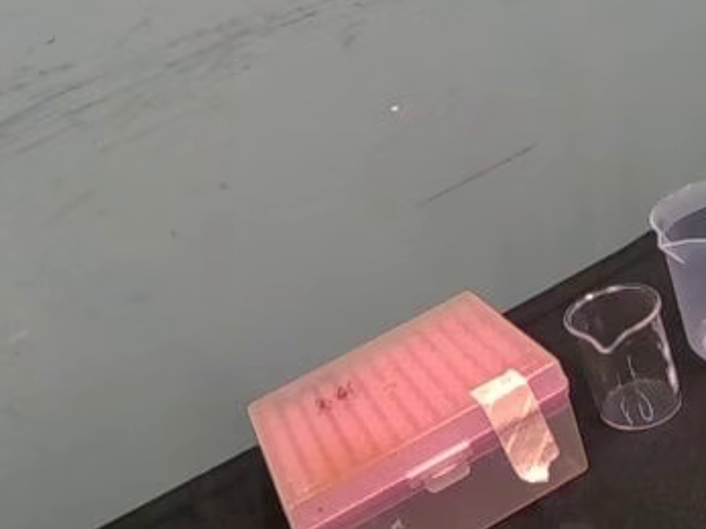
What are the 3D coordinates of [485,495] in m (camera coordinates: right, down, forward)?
(0.053, 0.092, 0.323)

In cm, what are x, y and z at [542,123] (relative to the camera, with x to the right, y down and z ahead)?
(16.6, -12.4, 70.4)

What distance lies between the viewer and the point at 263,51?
0.62 meters

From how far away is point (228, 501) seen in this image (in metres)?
0.44

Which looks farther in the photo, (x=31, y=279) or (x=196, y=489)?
(x=31, y=279)

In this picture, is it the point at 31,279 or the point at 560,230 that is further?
the point at 560,230

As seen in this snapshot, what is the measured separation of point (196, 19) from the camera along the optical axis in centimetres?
60.2

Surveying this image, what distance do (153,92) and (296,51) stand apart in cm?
11.3

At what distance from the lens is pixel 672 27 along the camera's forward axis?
2.330 feet

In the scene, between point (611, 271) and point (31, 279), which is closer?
point (611, 271)

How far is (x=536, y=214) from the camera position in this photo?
2.397 feet

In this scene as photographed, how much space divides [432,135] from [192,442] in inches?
13.32

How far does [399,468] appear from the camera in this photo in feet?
1.02

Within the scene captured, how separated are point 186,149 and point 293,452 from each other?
0.35 m

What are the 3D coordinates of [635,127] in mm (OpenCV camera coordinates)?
(260, -126, 733)

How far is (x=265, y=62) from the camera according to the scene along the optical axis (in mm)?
624

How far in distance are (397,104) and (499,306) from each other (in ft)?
0.71

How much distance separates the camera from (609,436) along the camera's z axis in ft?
1.13

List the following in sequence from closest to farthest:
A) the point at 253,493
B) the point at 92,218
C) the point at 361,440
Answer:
1. the point at 361,440
2. the point at 253,493
3. the point at 92,218

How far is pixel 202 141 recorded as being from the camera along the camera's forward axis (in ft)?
2.07

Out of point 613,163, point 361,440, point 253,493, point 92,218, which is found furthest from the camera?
point 613,163

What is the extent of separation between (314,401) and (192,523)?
0.398 ft

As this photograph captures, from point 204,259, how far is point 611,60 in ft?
1.29
